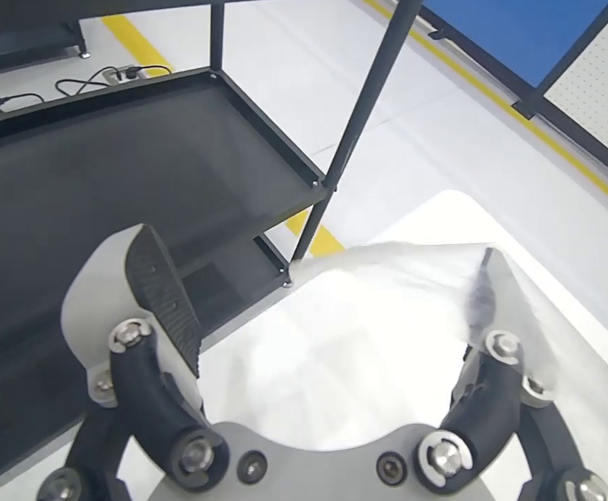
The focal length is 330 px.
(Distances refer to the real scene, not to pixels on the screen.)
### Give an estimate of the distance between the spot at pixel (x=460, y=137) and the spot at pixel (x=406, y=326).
156.5 cm

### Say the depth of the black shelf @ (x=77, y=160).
51.7 cm

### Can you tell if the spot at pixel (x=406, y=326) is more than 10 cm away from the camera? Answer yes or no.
yes

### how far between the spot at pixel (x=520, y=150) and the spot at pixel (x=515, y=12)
79.6 cm

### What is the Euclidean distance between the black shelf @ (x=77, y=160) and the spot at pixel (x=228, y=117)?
26.3 cm

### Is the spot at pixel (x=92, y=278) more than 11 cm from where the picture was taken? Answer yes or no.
no

